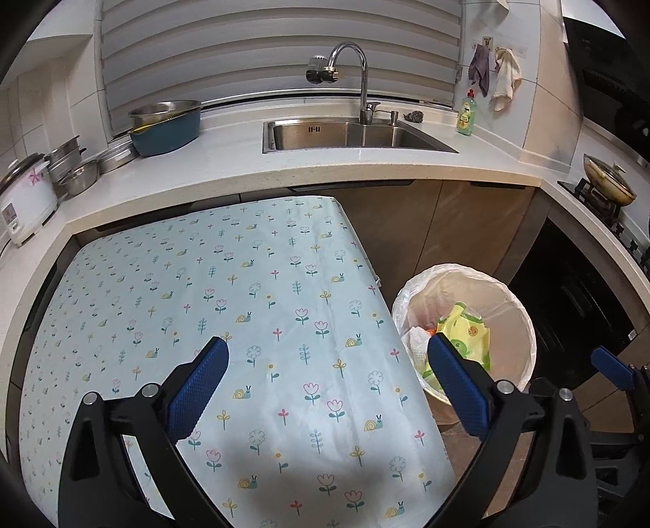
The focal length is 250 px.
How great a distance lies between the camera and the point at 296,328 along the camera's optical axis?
287mm

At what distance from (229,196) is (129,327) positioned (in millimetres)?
346

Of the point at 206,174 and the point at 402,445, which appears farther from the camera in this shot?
the point at 206,174

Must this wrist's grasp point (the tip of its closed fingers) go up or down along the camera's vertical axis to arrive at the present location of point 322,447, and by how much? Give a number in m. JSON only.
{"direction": "down", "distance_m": 0.137}

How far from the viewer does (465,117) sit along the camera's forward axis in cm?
83.3

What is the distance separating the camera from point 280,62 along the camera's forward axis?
750 millimetres

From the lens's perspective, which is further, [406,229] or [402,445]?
[406,229]

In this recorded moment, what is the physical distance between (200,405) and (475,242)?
94.7 cm

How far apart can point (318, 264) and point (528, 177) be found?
0.81 meters

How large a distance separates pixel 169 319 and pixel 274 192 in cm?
34.0

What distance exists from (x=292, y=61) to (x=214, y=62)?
316 mm

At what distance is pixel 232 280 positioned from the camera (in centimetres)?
34.2

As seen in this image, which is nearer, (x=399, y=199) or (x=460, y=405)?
(x=460, y=405)

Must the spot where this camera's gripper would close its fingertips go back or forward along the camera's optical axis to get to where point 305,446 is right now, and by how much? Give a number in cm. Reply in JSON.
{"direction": "forward", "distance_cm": 5.8}

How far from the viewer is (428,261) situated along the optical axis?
808 millimetres

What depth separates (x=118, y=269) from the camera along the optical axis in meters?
0.36

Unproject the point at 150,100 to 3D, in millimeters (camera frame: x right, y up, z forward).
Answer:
(-741, 689, 687)

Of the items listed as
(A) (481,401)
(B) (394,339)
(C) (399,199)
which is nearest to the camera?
(A) (481,401)

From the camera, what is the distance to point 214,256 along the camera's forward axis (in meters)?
0.38

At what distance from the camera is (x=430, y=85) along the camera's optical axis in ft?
3.00

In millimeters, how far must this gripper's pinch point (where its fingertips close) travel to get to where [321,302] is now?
186

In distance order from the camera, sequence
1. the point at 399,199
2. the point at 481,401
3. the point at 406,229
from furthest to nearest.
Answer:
1. the point at 406,229
2. the point at 399,199
3. the point at 481,401

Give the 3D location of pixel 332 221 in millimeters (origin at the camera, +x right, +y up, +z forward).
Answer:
(12, 75, 443)

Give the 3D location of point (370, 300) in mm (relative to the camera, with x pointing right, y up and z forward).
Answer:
(57, -48, 315)

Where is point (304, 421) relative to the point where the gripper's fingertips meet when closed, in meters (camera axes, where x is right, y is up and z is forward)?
(-0.020, -0.119, 0.076)

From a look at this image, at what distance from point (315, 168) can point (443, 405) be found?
0.47 metres

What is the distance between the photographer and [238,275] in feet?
1.15
